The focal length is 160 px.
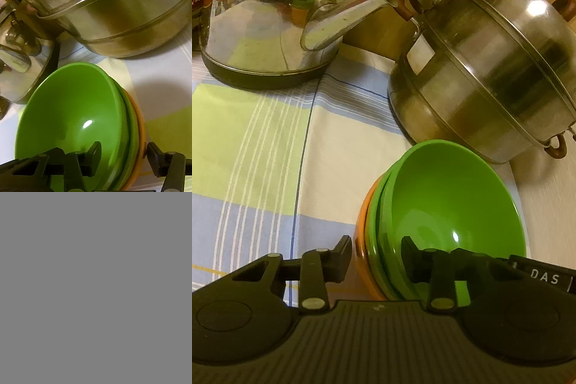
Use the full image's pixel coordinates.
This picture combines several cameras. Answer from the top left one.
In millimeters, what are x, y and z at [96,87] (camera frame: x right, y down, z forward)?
(0, -8, 158)

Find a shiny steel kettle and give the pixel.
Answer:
[8, 64]

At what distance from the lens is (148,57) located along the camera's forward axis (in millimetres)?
258

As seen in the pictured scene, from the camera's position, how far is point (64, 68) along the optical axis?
0.161m

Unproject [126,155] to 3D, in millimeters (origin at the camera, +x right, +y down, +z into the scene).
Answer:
(20, 39, 103)

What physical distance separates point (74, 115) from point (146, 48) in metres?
0.145

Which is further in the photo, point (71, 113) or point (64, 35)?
point (64, 35)

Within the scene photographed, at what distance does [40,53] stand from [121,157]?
0.343 metres

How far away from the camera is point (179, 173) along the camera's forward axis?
6.4cm

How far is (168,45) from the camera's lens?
24.4cm

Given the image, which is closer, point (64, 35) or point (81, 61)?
point (81, 61)

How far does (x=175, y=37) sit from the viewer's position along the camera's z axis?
0.796ft

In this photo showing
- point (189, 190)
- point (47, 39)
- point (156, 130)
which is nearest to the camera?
point (189, 190)

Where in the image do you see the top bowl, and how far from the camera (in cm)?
(71, 112), 18.9 cm

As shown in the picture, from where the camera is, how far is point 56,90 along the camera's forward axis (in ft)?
0.585

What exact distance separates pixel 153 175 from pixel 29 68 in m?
0.326

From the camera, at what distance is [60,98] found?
184 millimetres

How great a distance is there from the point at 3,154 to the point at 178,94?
496mm

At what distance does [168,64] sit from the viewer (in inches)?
9.09
